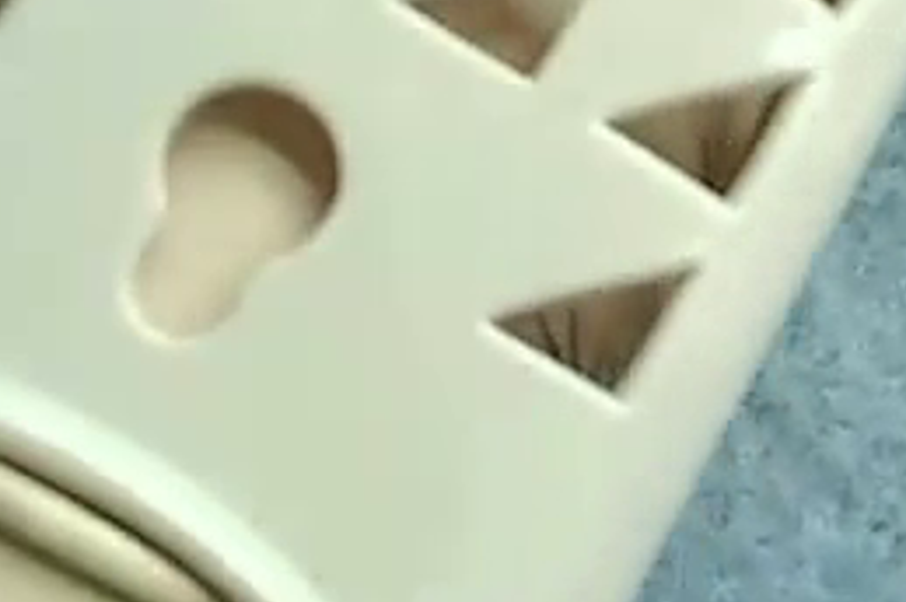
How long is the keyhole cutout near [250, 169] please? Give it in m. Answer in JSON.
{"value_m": 0.018}
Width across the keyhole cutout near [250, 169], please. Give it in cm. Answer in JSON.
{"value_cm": 1.1}
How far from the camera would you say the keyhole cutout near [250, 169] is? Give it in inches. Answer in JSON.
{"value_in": 4.7}
